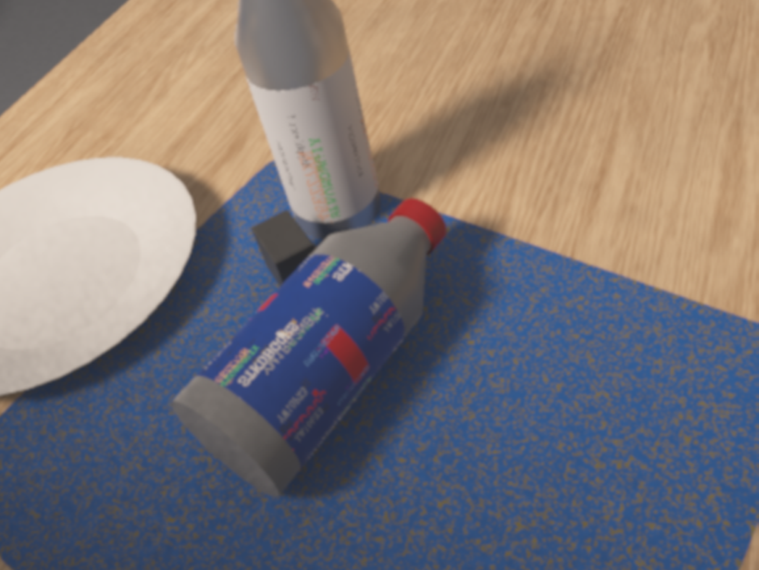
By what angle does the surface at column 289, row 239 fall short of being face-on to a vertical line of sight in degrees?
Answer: 0°
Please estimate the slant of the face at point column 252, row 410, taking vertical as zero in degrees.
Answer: 60°
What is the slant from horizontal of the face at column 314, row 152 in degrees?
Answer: 90°
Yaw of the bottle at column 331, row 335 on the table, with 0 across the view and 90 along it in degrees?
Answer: 54°
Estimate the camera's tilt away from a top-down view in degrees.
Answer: 41°
